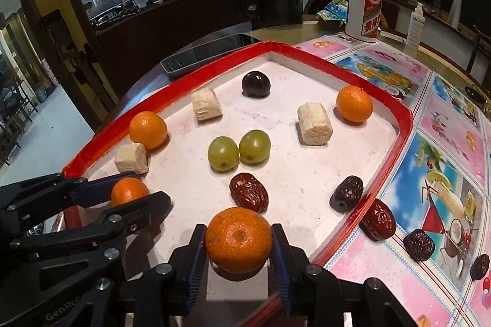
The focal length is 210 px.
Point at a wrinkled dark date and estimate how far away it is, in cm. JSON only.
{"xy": [249, 194], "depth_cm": 13.1}
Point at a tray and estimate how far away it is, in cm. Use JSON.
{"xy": [300, 177], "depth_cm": 15.1}
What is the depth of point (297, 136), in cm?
17.2
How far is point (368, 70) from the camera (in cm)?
24.1
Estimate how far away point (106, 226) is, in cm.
8.9
